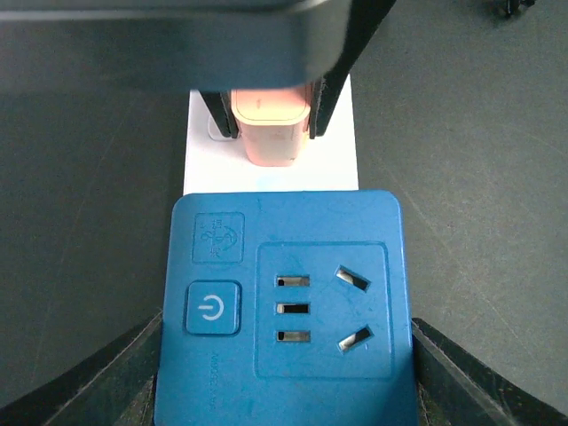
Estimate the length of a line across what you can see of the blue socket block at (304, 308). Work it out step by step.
Physical size ~ 5.8 cm
Endpoints: (164, 308), (408, 308)
Size in the image = 408 - 164 = 244 px
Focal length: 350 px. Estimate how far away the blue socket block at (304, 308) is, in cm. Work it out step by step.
Distance = focal length * physical size / size in the image = 350 * 5.8 / 244 = 8.3 cm
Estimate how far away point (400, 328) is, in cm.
8.0
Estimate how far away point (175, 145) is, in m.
0.191
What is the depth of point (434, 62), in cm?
20.1
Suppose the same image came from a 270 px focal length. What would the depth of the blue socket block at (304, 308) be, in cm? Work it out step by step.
Distance = focal length * physical size / size in the image = 270 * 5.8 / 244 = 6.4 cm
